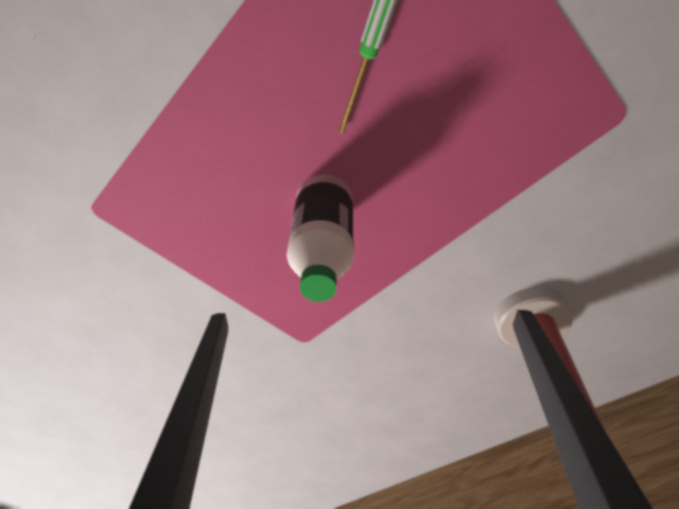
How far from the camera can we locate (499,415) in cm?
72.7

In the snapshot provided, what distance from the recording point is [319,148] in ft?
1.465

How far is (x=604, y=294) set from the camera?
22.12 inches

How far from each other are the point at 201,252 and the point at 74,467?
0.606 metres

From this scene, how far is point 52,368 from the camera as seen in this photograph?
26.39 inches

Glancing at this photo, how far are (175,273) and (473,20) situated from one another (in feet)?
1.340

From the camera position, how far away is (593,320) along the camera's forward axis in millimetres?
591

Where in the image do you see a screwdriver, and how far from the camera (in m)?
(370, 46), 0.372 m

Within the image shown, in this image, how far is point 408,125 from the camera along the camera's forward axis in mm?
430

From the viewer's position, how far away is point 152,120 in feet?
1.419

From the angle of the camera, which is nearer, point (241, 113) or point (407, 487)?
point (241, 113)

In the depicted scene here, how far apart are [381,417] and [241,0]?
23.83 inches

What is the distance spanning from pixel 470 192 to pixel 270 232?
0.710 ft

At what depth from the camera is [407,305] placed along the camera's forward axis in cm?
58.0

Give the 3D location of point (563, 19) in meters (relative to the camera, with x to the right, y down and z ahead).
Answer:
(0.180, -0.188, 0.373)

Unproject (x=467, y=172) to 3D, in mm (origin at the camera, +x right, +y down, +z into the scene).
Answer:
(126, -81, 460)

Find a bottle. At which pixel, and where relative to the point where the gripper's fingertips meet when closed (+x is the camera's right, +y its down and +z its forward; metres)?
[321,235], offset (-0.025, -0.037, 0.234)

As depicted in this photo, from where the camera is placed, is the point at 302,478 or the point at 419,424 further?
the point at 302,478

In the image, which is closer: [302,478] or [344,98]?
[344,98]
